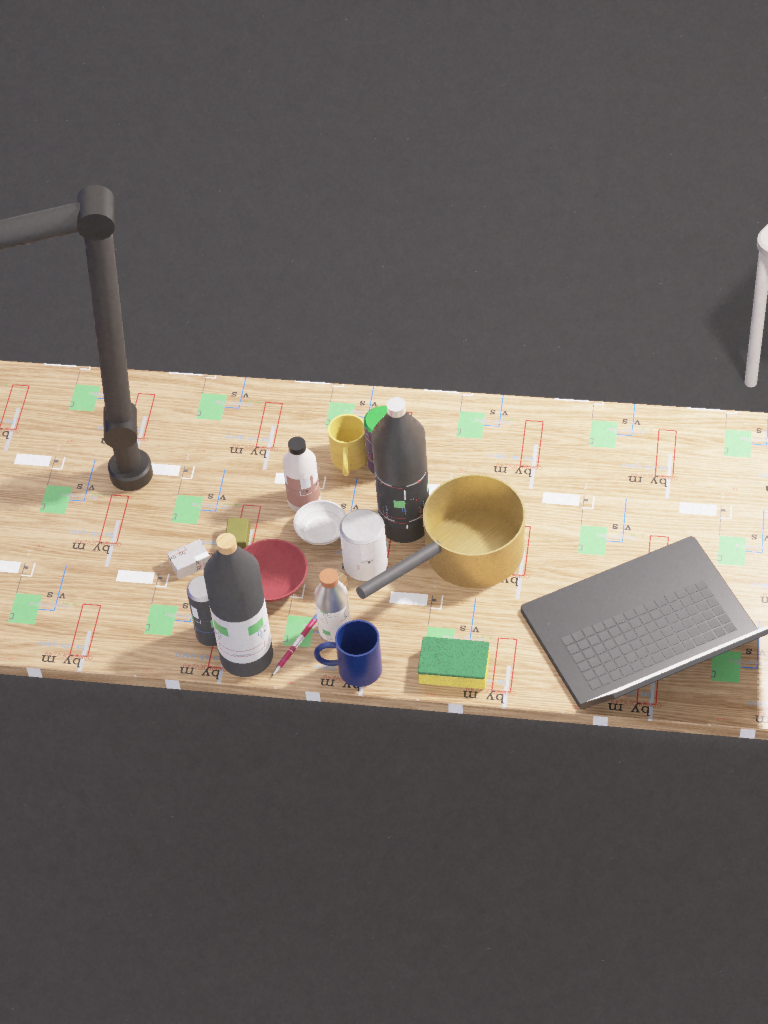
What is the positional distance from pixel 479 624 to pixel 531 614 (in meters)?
0.087

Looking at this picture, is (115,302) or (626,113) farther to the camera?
(626,113)

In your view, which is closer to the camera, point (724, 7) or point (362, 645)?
point (362, 645)

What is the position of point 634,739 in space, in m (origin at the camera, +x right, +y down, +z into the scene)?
(0.510, 0.463, 4.625)

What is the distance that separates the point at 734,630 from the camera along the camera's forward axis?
3.687 metres

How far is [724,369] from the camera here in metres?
5.217

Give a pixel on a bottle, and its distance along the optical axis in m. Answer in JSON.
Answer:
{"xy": [238, 609], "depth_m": 3.548}

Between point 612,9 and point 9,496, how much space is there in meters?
2.730

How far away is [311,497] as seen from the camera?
12.703 feet

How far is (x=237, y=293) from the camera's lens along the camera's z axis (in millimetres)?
5444

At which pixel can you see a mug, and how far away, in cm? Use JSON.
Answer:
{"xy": [347, 442], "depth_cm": 389.0}

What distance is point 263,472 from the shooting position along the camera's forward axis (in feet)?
12.982

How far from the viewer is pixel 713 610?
12.182 feet

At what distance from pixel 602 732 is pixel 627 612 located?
96.4 centimetres

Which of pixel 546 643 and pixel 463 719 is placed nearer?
pixel 546 643

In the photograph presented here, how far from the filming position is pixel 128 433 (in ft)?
12.568

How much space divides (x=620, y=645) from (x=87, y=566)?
0.910 meters

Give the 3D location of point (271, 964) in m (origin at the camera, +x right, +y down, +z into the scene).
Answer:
(-0.216, 0.868, 4.361)

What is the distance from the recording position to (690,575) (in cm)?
376.0
